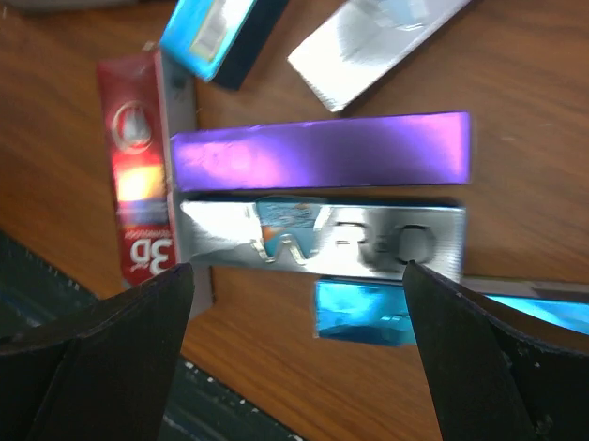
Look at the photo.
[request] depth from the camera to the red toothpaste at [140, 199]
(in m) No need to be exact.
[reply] 0.27 metres.
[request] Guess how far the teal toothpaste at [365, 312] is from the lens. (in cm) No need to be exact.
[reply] About 23 centimetres.
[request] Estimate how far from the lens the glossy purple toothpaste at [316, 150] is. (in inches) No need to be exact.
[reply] Looks like 9 inches.
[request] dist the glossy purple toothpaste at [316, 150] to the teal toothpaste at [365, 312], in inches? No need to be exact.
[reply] They're about 4 inches apart.
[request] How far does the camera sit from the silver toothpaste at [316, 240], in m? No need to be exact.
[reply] Maybe 0.24 metres.
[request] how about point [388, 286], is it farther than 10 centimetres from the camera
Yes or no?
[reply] Yes
